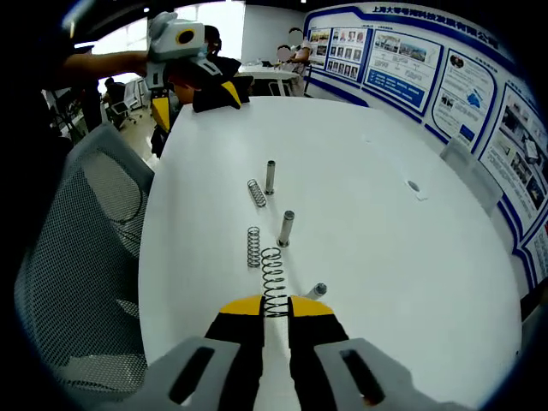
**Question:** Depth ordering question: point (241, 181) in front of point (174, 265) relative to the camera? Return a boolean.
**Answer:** false

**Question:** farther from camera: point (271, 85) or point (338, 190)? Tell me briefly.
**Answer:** Between point (338, 190) and point (271, 85), the one that lies farther from the camera is point (271, 85).

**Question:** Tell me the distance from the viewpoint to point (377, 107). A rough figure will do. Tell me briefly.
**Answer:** The depth of point (377, 107) is 203 cm.

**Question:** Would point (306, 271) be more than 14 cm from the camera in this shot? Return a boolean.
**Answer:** true

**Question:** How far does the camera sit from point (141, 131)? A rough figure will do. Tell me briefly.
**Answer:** From the lens, point (141, 131) is about 213 cm away.

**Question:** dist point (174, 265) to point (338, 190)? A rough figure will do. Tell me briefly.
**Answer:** The distance from point (174, 265) to point (338, 190) is 29 cm.

